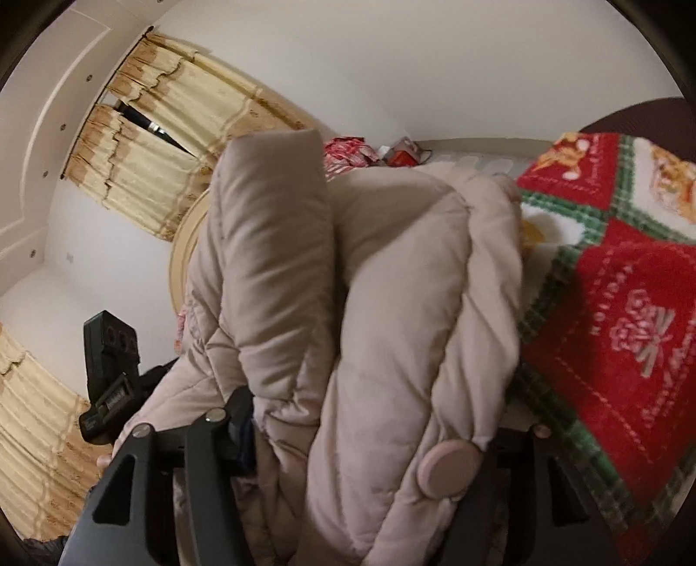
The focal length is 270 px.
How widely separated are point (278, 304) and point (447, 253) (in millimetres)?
49

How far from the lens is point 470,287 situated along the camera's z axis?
0.204 ft

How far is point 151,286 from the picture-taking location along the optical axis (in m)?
1.97

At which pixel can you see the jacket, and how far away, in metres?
(391, 304), 0.068 metres

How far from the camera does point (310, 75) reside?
1412 mm

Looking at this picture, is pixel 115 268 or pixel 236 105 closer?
pixel 236 105

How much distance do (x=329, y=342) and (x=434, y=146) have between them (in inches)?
77.72

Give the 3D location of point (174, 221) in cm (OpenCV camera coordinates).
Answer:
(-135.0, -59.8, 179.4)

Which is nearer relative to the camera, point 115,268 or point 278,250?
point 278,250

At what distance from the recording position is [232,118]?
147.2 centimetres

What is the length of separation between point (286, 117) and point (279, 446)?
6.494 feet

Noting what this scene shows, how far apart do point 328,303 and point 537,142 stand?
128.8 cm

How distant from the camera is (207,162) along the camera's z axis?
62.01 inches

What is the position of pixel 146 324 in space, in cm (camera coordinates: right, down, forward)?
(-194.5, 28.6, 212.8)

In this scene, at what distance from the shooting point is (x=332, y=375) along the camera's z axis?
7.6 centimetres

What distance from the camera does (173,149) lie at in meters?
1.47

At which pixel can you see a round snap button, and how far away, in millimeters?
(448, 468), 47 millimeters

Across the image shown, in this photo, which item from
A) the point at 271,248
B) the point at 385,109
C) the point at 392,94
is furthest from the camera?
the point at 385,109

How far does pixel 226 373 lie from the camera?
10.1cm
